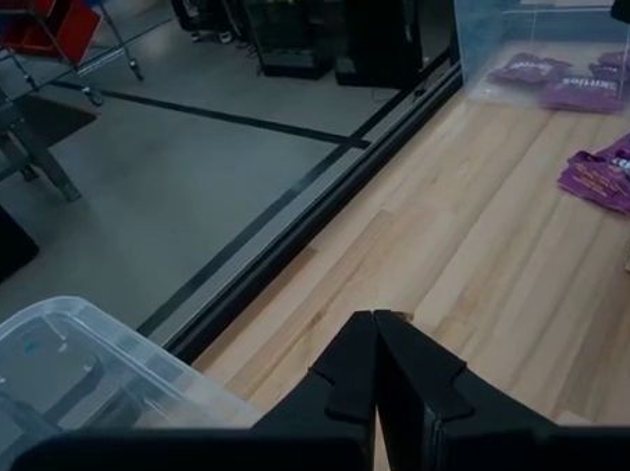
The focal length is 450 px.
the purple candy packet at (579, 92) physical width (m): 0.04
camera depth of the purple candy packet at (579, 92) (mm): 485
